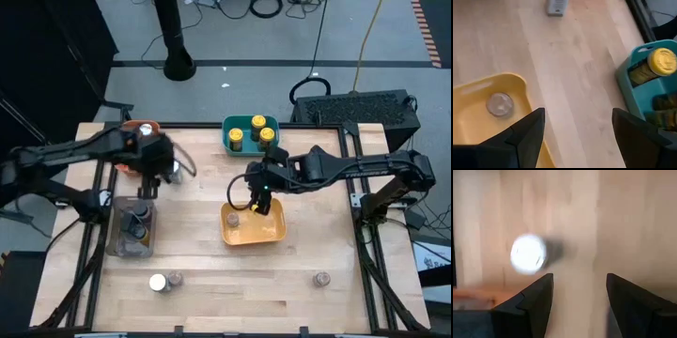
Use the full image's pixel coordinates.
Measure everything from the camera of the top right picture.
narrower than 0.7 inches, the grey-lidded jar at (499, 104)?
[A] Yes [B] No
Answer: B
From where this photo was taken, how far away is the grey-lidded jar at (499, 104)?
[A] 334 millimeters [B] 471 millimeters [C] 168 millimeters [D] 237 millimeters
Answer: D
